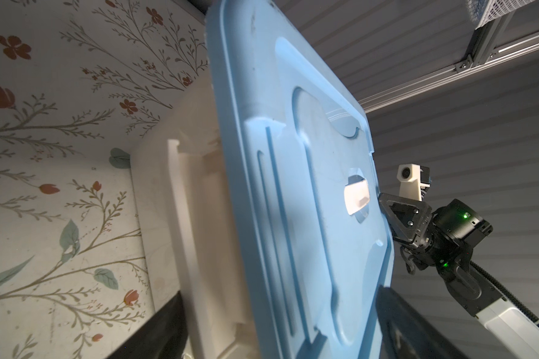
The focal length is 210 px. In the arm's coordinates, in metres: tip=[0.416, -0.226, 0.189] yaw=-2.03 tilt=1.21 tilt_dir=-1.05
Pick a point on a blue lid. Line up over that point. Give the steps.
Blue lid: pixel (318, 255)
Spot straight below the gripper: (283, 301)
Error right in the image ≈ 0.018 m
Error up in the image ≈ 0.020 m
Image right, in the arm's axes = (cos(yaw), sin(yaw)) = (cos(-2.03), sin(-2.03)) = (-0.443, -0.896)
Image up, in the arm's axes = (-sin(yaw), cos(yaw)) = (0.896, -0.443)
Move = error right × image right + error up × image up = 0.018 × (-0.443, -0.896) + 0.020 × (0.896, -0.443) = (0.010, -0.025) m
New position = tip + move = (0.416, -0.226) + (0.010, -0.025) = (0.426, -0.251) m
Distance to move = √(0.010² + (-0.025)²) = 0.027 m
Lined up already (within 0.02 m)? 0.027 ≥ 0.02, so no
